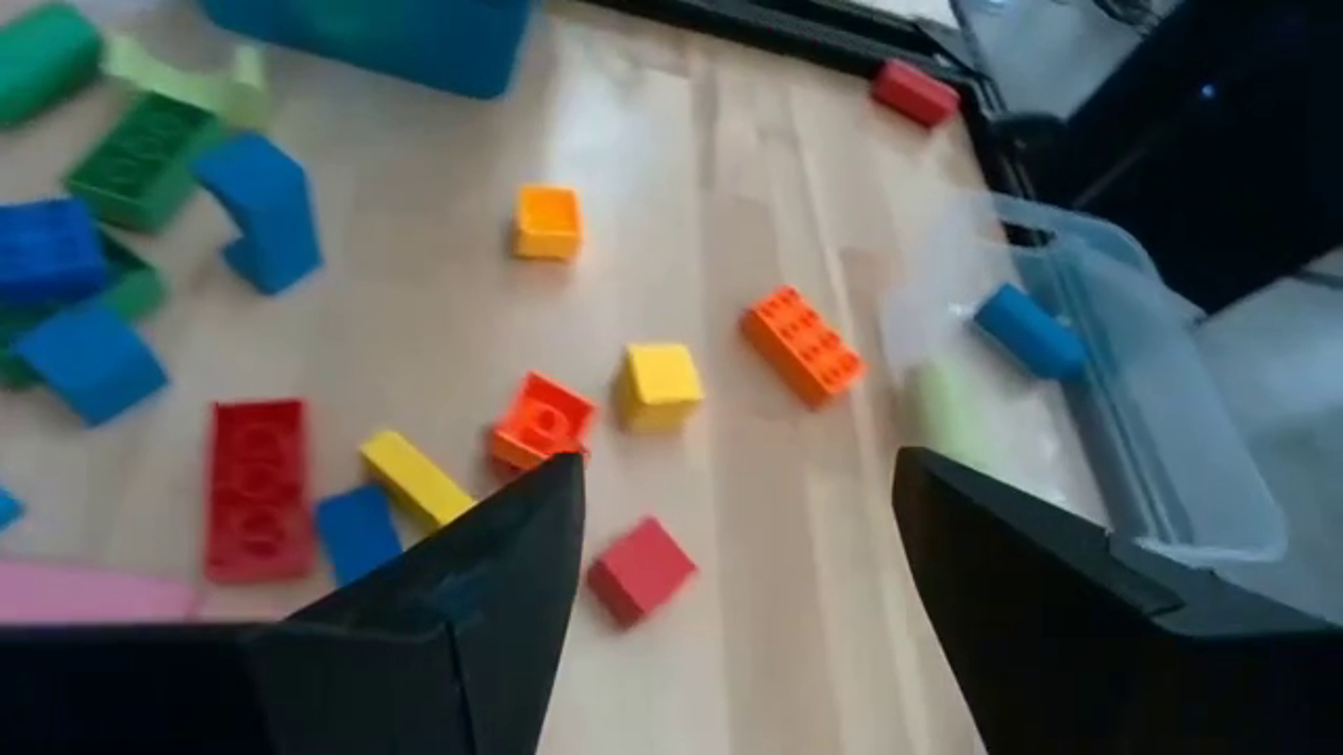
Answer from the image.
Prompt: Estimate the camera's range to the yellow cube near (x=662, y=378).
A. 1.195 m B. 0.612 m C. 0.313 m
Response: C. 0.313 m

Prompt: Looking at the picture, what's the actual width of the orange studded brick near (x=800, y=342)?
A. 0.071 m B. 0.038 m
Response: B. 0.038 m

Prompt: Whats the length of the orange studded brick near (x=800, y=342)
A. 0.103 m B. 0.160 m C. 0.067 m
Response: C. 0.067 m

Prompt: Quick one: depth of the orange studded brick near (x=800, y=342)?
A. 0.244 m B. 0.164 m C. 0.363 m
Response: C. 0.363 m

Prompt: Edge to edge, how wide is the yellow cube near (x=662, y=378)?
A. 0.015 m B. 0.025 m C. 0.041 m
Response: C. 0.041 m

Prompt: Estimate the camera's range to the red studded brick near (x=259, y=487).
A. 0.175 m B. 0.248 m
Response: B. 0.248 m

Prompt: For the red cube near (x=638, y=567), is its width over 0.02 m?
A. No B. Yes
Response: B. Yes

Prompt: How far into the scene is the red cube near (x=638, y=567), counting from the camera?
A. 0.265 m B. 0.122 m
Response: A. 0.265 m

